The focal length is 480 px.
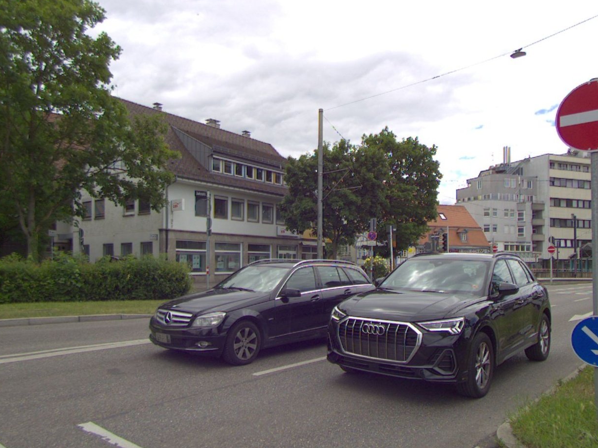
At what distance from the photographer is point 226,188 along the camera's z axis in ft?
110

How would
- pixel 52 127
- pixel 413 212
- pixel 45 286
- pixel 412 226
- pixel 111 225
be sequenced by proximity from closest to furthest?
pixel 45 286 → pixel 52 127 → pixel 111 225 → pixel 412 226 → pixel 413 212

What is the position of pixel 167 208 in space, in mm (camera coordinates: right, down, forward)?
(-8069, -873, 29330)

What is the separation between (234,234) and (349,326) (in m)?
28.9

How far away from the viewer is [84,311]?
35.5ft

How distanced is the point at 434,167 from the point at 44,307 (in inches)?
1285

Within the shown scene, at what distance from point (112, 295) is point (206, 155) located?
17.7 m

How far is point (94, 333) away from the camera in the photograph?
28.3 ft

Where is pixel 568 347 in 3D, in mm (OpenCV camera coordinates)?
(2367, 1042, 4241)

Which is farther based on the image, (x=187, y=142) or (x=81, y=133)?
(x=187, y=142)

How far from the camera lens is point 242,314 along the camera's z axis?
6.86 meters

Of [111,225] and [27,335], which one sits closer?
[27,335]

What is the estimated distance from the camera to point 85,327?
908cm

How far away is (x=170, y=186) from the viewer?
97.3 feet

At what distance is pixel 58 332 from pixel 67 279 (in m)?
7.80

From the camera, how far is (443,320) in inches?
203

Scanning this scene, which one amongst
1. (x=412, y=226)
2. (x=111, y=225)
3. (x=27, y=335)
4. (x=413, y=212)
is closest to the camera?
(x=27, y=335)

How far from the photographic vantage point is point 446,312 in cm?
515

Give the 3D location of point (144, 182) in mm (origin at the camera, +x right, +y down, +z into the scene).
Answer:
(-8127, -2069, 25215)

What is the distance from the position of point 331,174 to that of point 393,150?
16.1 ft

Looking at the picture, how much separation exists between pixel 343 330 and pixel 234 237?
1149 inches

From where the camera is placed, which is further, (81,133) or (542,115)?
(81,133)

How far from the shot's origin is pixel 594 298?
18.1 m
